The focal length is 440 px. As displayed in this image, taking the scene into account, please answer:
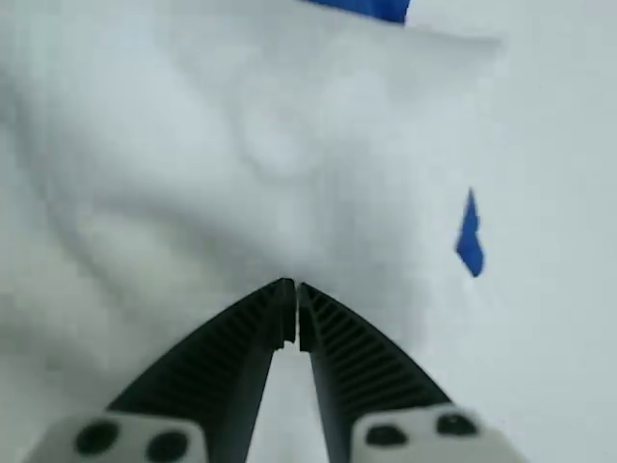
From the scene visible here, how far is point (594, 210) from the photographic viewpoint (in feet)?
0.704

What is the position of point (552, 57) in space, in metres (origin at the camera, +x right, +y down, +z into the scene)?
(0.110, -0.074, 0.194)

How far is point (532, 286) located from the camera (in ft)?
0.715

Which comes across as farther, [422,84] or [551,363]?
[551,363]

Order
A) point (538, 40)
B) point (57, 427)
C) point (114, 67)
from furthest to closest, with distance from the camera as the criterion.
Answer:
point (538, 40) → point (114, 67) → point (57, 427)

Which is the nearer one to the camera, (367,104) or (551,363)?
(367,104)

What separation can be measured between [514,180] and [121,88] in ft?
0.556

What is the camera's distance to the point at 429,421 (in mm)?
71

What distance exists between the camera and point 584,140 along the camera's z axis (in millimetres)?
205

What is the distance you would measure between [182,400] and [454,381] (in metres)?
0.175

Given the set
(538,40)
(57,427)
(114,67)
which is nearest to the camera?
(57,427)

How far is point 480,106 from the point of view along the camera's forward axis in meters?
0.188

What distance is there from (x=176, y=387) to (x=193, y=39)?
0.125 meters

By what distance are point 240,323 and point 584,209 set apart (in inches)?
7.50

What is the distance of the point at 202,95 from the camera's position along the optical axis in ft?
0.531

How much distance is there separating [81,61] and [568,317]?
0.249m

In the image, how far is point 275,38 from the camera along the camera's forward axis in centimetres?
16.2

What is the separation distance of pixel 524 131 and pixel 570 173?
0.033 m

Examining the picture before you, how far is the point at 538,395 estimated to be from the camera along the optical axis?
0.231m

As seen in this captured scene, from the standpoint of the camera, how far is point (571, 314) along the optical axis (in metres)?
0.226

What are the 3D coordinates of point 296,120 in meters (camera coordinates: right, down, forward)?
(-0.003, -0.040, 0.167)

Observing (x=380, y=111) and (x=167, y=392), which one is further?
(x=380, y=111)

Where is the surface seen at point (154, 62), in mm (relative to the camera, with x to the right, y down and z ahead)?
(-53, -59, 158)
